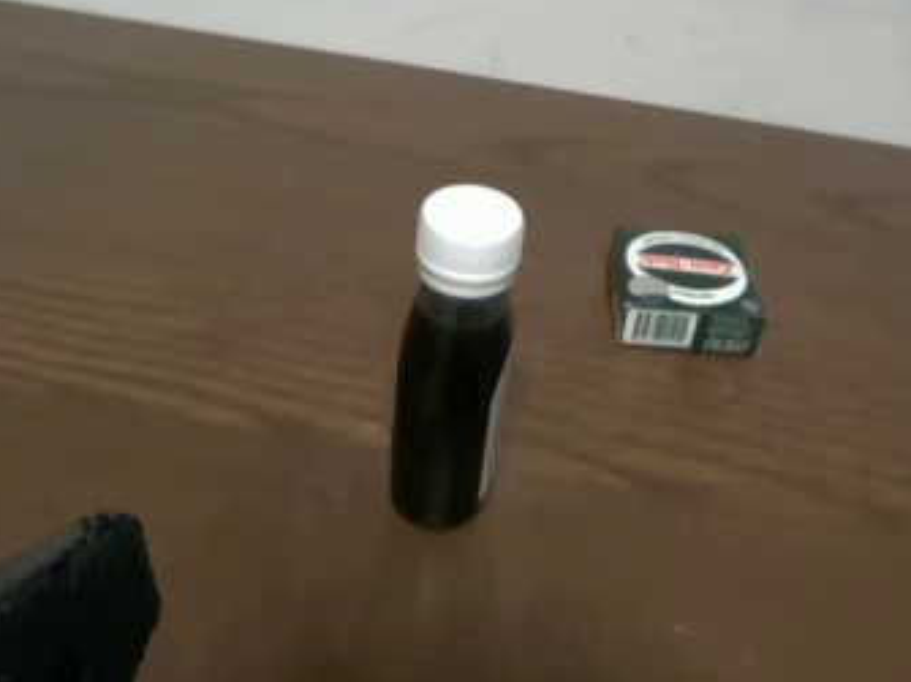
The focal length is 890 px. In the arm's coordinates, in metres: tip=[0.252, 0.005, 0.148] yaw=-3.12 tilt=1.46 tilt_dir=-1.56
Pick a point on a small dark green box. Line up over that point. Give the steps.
Small dark green box: pixel (686, 300)
Where the gripper would land: below the picture
Gap right in the picture ≈ 0.080 m
Gap up in the picture ≈ 0.245 m
Picture right, in the arm's axes = (cos(yaw), sin(yaw)) = (cos(-3.12), sin(-3.12)) = (-1.000, -0.022)
Picture up, in the arm's axes = (-sin(yaw), cos(yaw)) = (0.022, -1.000)
Move = gap right × picture right + gap up × picture up = 0.080 × (-1.000, -0.022) + 0.245 × (0.022, -1.000) = (-0.075, -0.247) m
Target = tip + move = (0.252, 0.005) + (-0.075, -0.247) = (0.177, -0.242) m
Length of the move = √((-0.075)² + (-0.247)²) = 0.258 m
Lined up to begin with (within 0.02 m)? 0.258 ≥ 0.02, so no
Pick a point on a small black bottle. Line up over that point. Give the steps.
Small black bottle: pixel (455, 351)
Where the gripper would land: below the picture
Gap right in the picture ≈ -0.013 m
Gap up in the picture ≈ 0.138 m
Picture right, in the arm's axes = (cos(yaw), sin(yaw)) = (cos(-3.12), sin(-3.12)) = (-1.000, -0.022)
Picture up, in the arm's axes = (-sin(yaw), cos(yaw)) = (0.022, -1.000)
Move = gap right × picture right + gap up × picture up = -0.013 × (-1.000, -0.022) + 0.138 × (0.022, -1.000) = (0.016, -0.138) m
Target = tip + move = (0.252, 0.005) + (0.016, -0.138) = (0.268, -0.133) m
Length of the move = √(0.016² + (-0.138)²) = 0.139 m
Lined up to begin with (within 0.02 m)? 0.139 ≥ 0.02, so no
